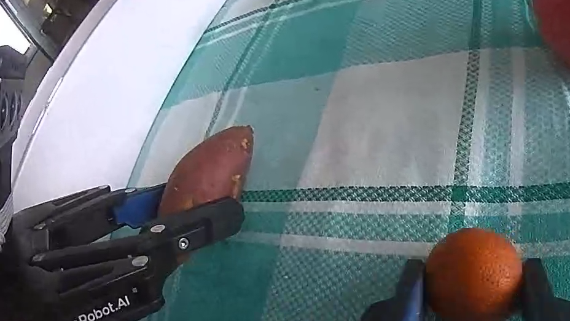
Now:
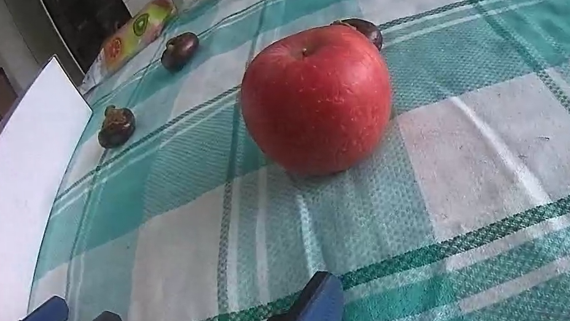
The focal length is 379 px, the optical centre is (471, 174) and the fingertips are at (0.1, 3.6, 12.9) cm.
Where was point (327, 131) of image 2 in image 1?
out of view
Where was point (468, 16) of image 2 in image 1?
out of view
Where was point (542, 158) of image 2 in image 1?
out of view
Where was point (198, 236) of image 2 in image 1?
[426, 96]
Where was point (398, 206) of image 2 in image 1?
out of view
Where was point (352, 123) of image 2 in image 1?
out of view
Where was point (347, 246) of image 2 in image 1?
out of view
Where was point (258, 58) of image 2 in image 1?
out of view
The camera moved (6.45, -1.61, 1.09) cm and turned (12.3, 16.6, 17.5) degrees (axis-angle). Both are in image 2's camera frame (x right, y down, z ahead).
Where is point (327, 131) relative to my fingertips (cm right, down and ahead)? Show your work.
Same point in image 1: out of view, so can't triangulate
Depth by eye ≈ 13.7 cm
Right of the camera ≈ -5.5 cm
Down from the camera ≈ -1.6 cm
From the fingertips = (right, down, depth) - fingertips = (-5.5, -1.6, 13.7) - (0.1, 3.6, 12.9) = (-5.6, -5.2, 0.8) cm
Between the fingers? no
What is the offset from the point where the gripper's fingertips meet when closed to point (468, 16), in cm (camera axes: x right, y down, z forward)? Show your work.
Same point in image 1: out of view, so can't triangulate
Depth by eye ≈ 24.0 cm
Right of the camera ≈ -0.2 cm
Down from the camera ≈ -10.6 cm
From the fingertips = (right, down, depth) - fingertips = (-0.2, -10.6, 24.0) - (0.1, 3.6, 12.9) = (-0.3, -14.2, 11.1) cm
Between the fingers? no
